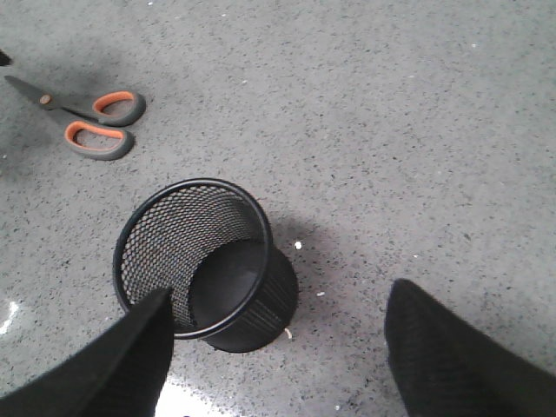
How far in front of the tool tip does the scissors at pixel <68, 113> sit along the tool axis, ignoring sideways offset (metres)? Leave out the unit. 0.34
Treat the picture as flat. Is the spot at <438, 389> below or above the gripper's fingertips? below
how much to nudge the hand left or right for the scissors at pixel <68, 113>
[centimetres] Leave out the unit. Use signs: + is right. -21
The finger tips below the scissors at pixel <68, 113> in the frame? yes
